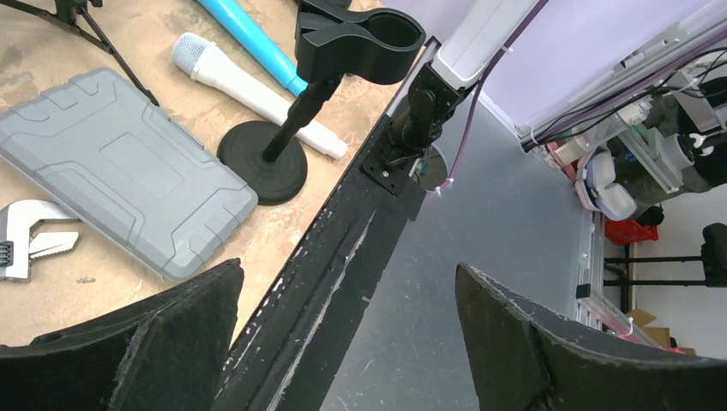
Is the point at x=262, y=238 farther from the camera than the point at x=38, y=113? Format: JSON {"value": true}
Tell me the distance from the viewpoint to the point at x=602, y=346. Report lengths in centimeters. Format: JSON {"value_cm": 7.0}
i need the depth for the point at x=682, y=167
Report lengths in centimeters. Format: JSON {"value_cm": 115.8}
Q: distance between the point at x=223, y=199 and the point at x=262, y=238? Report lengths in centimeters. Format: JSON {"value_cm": 7.7}
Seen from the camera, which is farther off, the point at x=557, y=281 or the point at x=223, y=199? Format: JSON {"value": "point at x=557, y=281"}
